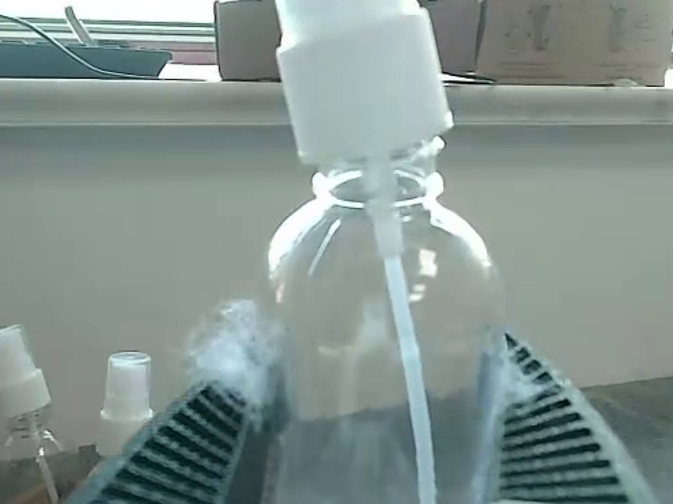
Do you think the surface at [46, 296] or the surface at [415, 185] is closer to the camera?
the surface at [415, 185]
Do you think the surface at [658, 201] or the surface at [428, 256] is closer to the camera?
the surface at [428, 256]
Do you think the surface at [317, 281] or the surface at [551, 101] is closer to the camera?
the surface at [317, 281]
